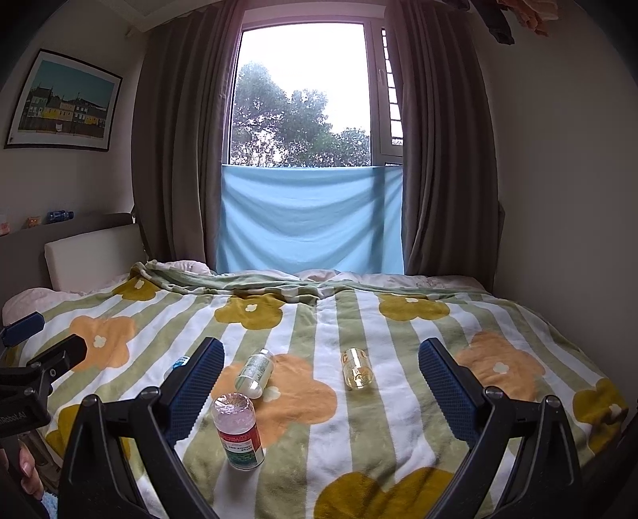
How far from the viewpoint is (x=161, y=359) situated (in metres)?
0.516

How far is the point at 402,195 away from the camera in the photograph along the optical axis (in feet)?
3.916

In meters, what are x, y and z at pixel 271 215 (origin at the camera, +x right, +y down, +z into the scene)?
(-0.266, -0.305, 1.329)

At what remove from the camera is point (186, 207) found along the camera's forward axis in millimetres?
1096

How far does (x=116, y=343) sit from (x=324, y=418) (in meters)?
0.602

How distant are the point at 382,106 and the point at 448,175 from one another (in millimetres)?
576

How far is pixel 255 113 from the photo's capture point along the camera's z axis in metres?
1.226

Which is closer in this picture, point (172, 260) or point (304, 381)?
point (304, 381)

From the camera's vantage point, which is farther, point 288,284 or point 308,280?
point 308,280

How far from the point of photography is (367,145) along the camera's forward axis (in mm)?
1290

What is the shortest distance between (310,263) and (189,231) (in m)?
0.692

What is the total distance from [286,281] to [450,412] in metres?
0.900

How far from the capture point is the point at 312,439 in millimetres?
341

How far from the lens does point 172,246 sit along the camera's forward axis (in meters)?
1.161

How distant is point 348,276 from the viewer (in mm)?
1064

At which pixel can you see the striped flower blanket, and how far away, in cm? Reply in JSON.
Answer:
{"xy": [398, 419], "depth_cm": 36.8}

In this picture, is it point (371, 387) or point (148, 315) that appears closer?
point (371, 387)

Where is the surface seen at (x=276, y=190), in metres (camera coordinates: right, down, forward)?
(-0.240, -0.442, 1.296)
